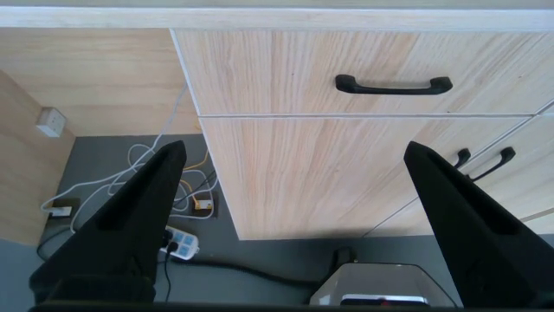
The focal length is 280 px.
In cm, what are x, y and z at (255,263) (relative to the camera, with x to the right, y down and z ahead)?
(-7.6, 34.9, 95.5)

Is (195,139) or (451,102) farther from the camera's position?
(195,139)

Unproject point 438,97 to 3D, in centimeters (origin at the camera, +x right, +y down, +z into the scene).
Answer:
(19.0, -7.3, 34.2)

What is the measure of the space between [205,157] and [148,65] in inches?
15.25

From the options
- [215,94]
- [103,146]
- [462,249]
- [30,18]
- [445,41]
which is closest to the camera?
[462,249]

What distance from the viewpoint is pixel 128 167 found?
1060 millimetres

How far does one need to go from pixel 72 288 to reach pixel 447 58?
33.6 cm

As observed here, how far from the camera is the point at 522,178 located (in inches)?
23.13

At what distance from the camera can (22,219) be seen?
0.878 meters

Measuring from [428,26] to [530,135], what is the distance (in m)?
0.319

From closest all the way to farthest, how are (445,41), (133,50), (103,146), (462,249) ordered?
1. (462,249)
2. (445,41)
3. (133,50)
4. (103,146)

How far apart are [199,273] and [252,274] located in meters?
0.171

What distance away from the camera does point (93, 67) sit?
2.713ft

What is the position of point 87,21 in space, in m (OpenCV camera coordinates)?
(-0.152, -0.110, 0.228)

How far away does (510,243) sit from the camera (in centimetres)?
7.8

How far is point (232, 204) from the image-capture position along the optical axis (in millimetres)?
624

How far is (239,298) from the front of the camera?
915mm

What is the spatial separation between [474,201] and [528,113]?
1.310 feet

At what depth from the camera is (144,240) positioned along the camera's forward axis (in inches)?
3.48

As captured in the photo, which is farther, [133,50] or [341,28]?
[133,50]

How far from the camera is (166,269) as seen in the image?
0.928m

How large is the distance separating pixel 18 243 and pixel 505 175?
135.3cm

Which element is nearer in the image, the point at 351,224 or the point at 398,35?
the point at 398,35
